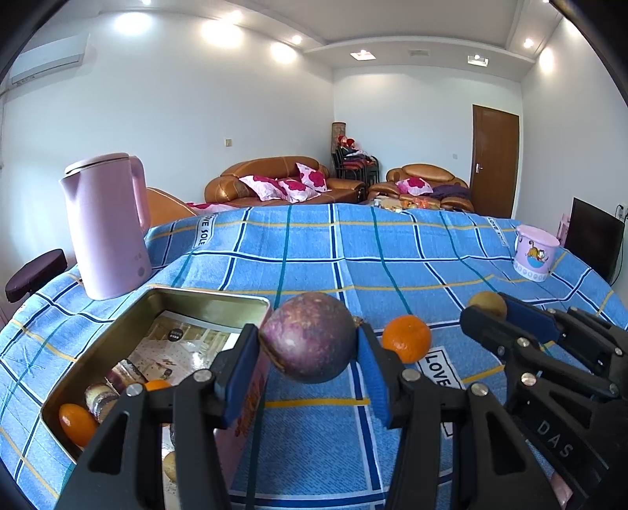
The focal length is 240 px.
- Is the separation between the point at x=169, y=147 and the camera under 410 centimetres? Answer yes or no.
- yes
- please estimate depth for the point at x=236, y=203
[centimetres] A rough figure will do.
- Approximately 210 centimetres.
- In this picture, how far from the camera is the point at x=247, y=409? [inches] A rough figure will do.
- 5 inches from the camera.
